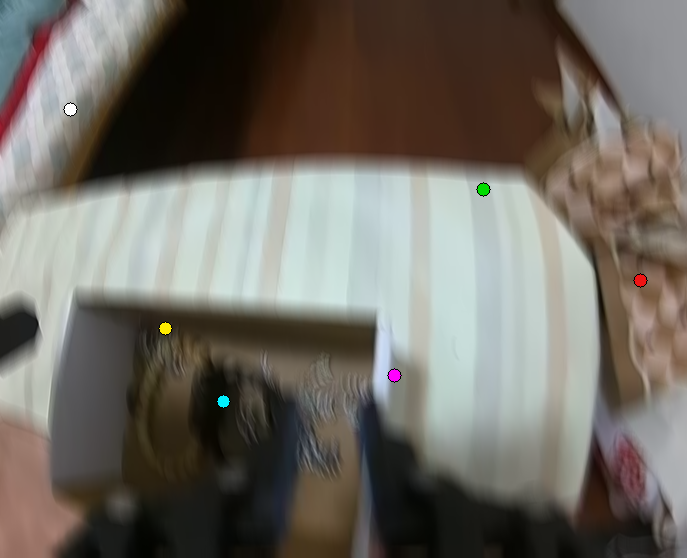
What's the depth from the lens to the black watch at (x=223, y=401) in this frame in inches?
Roughly 7.9 inches.
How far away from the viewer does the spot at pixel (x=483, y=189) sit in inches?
Roughly 9.1 inches from the viewpoint.
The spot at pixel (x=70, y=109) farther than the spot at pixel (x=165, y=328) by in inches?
Depth difference is 6.1 inches.
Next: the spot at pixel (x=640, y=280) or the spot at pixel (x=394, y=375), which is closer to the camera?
The spot at pixel (x=394, y=375), it seems.
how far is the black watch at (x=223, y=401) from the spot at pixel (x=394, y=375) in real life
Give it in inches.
Around 4.0 inches.
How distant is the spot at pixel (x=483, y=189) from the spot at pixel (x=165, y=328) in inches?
I get 9.1 inches.
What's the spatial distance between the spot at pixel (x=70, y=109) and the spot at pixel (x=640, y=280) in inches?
Looks like 34.9 inches.
